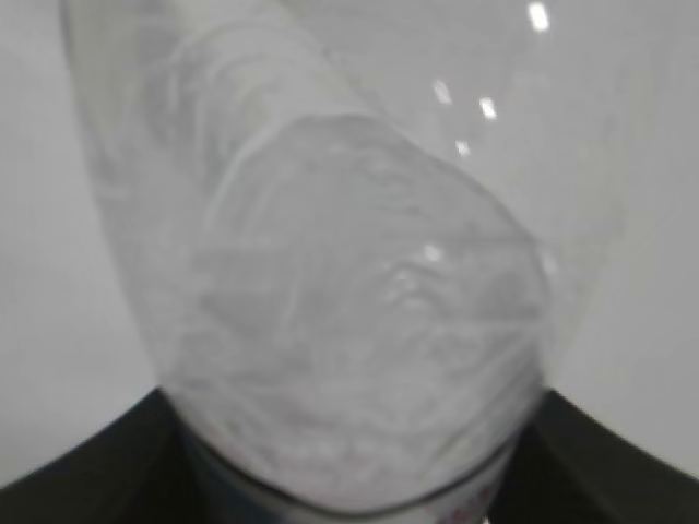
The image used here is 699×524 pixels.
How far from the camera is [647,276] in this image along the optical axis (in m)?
0.335

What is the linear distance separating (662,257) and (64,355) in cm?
39.1

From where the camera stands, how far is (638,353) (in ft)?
1.073

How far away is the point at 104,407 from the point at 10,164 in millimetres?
188

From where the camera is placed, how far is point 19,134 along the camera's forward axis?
1.333ft

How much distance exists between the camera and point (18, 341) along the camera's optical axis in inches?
13.57

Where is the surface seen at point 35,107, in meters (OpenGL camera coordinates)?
(-0.249, 0.106, -0.426)

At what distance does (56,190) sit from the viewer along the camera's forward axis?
401mm

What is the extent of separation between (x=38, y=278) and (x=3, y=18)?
23.6 centimetres

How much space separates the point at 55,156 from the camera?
41.2 centimetres

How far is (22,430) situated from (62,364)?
0.049 metres

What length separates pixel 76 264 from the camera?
392 millimetres

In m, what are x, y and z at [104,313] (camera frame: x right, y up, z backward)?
(-0.181, -0.052, -0.394)

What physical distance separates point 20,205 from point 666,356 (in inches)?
17.14

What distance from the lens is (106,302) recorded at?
0.397 meters

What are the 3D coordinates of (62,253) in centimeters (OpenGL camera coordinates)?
(-20.7, -0.8, -38.7)

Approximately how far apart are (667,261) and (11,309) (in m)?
0.417

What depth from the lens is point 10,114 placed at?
0.412 metres
